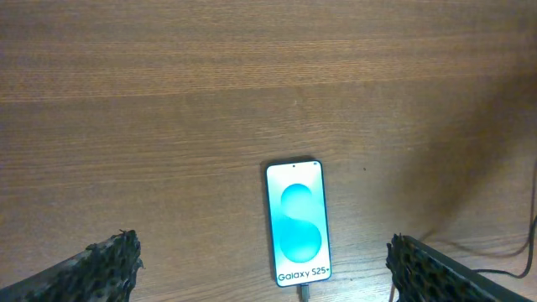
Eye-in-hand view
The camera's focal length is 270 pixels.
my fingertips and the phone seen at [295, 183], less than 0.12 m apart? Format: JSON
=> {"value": false}
